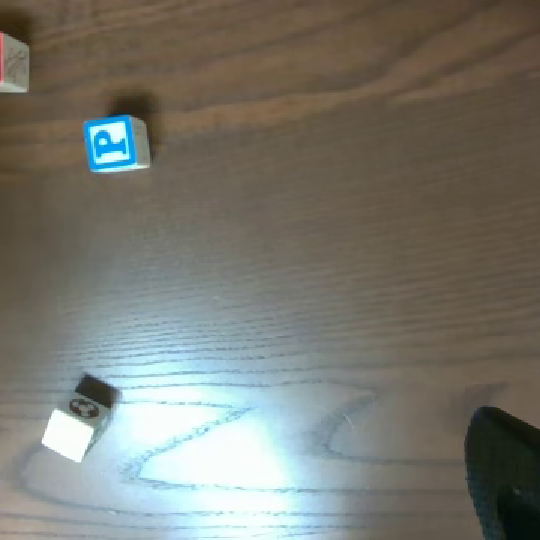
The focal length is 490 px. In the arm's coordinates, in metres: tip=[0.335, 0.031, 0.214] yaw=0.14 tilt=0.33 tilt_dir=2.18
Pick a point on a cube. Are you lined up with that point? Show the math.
Cube: at (116, 135)
Where the gripper would land: (276, 275)
Gap right in the image: about -0.094 m
Gap up in the image: about 0.086 m
Image right, in the arm's axes = (cos(yaw), sin(yaw)) = (cos(0.14), sin(0.14)) = (0.990, 0.140)
Image up, in the arm's axes = (-sin(yaw), cos(yaw)) = (-0.140, 0.990)
Move = gap right * image right + gap up * image up = -0.094 * (0.990, 0.140) + 0.086 * (-0.140, 0.990) = (-0.105, 0.072) m
Target = tip + move = (0.335, 0.031) + (-0.105, 0.072) = (0.230, 0.103) m
Distance to move = sqrt((-0.105)^2 + 0.072^2) = 0.127 m
Lined up (within 0.02 m)? 0.127 >= 0.02, so no
